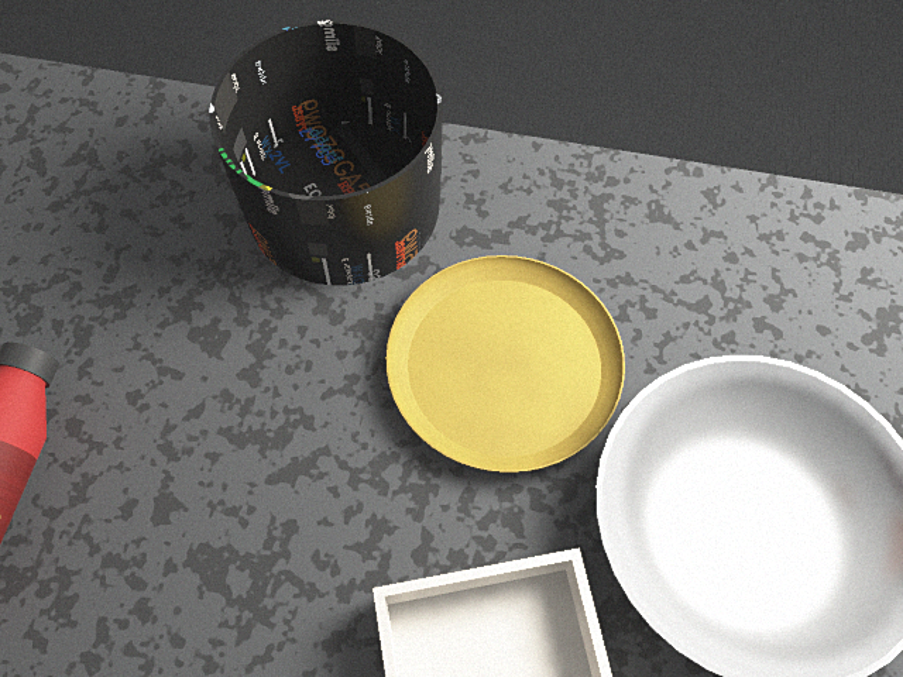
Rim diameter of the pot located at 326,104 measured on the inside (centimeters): 12.0
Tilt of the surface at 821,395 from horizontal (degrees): 59
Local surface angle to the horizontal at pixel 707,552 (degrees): 0
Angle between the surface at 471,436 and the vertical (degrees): 90
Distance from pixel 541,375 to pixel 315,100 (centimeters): 22.6
